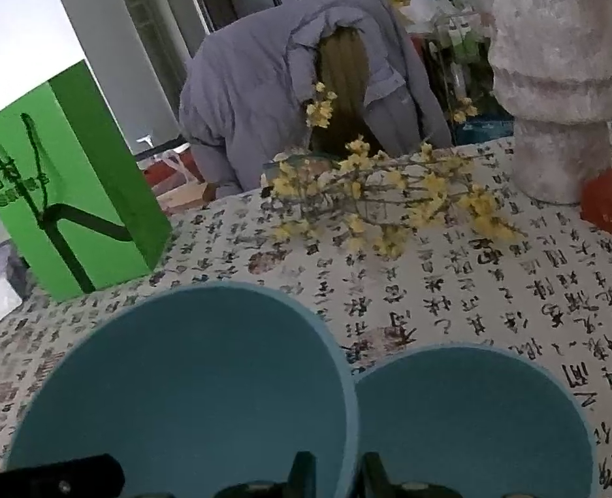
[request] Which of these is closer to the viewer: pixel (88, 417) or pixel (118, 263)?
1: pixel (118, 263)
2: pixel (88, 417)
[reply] 2
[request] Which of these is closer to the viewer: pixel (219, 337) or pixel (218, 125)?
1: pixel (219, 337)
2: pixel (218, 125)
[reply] 1
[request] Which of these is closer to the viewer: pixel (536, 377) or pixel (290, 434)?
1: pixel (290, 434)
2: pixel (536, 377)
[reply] 1
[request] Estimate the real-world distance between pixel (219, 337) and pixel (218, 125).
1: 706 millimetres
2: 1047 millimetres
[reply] 2
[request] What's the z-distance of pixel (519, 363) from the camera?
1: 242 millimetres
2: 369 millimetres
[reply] 1
